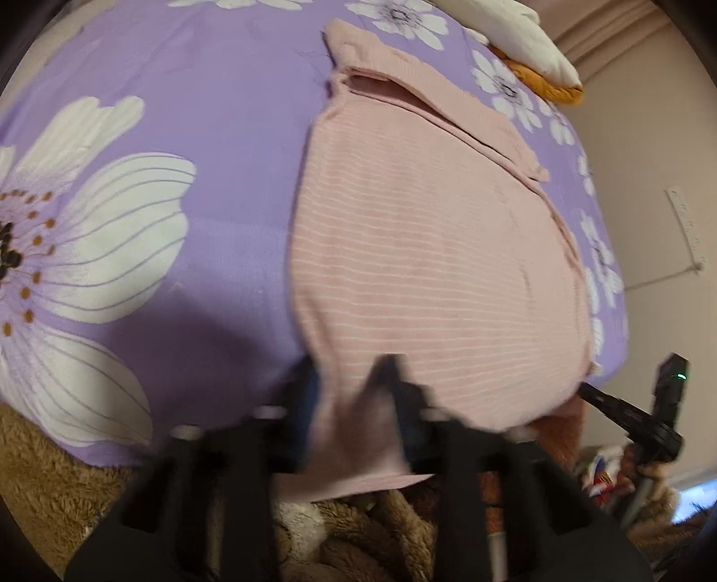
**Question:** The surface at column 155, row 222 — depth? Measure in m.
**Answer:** 0.091m

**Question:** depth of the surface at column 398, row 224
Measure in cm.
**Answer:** 15.3cm

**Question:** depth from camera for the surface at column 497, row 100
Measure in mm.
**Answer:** 405mm

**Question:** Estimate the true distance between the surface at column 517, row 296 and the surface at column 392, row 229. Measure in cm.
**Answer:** 12.2cm

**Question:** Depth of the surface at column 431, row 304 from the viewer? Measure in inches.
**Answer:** 5.8in

